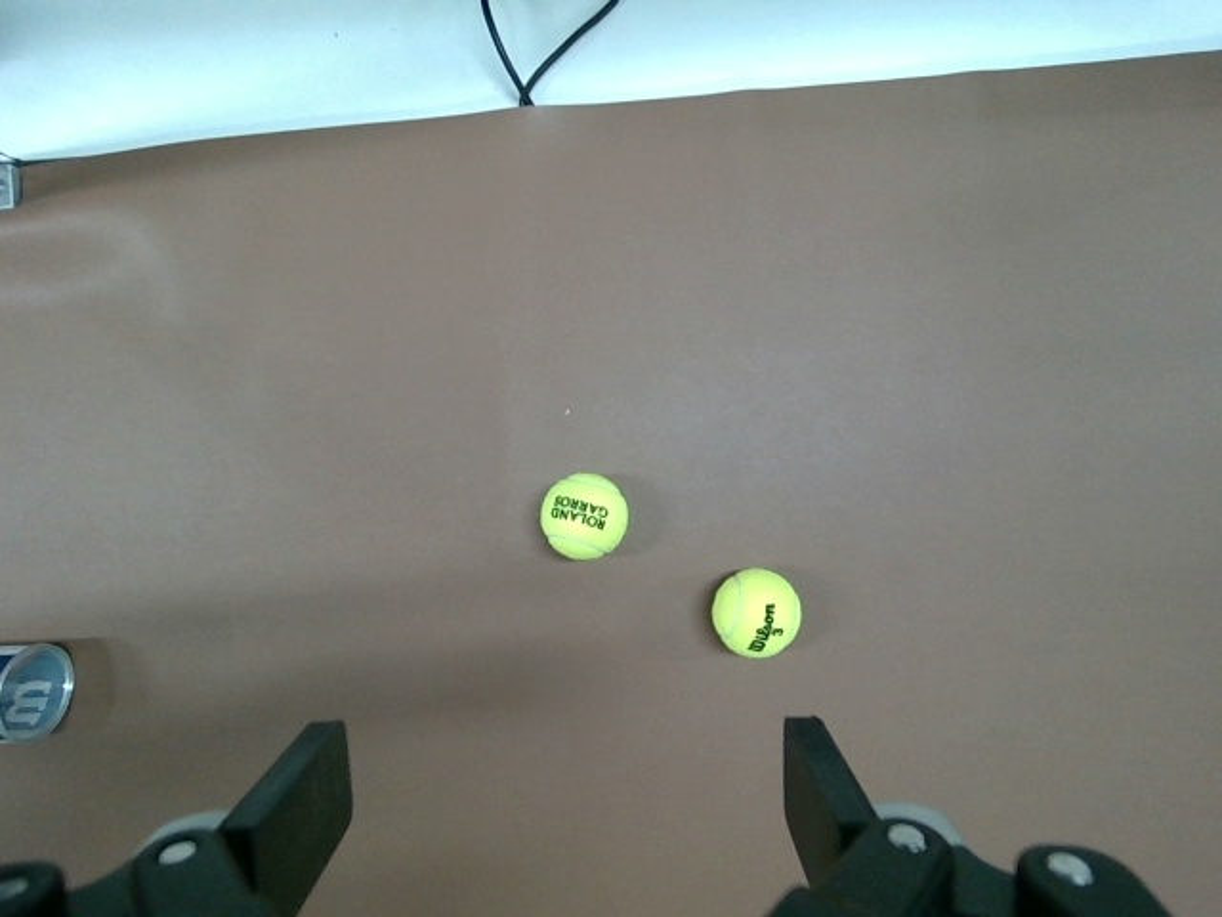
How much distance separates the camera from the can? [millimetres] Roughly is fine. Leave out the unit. 588
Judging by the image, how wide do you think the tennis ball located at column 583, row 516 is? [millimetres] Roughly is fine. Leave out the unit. 66
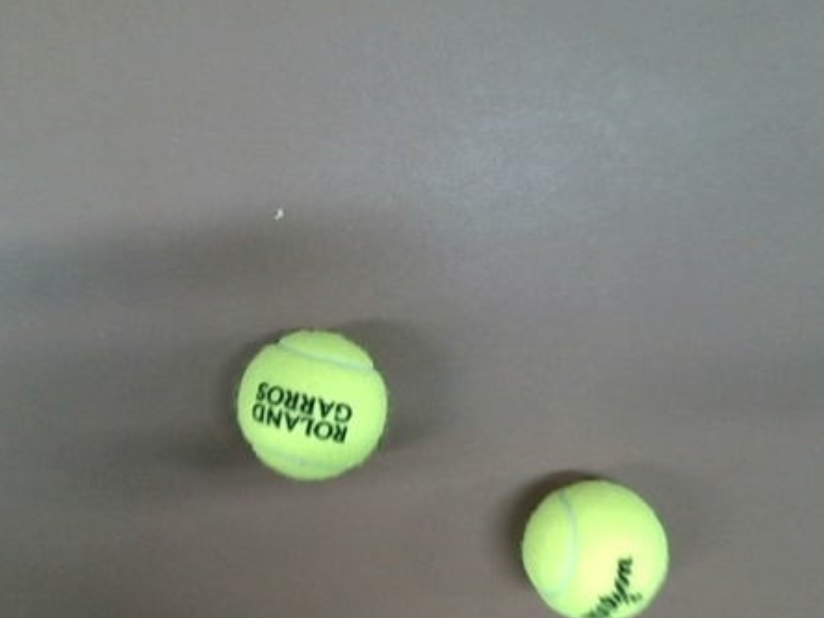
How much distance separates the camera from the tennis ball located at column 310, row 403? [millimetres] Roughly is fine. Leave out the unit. 305
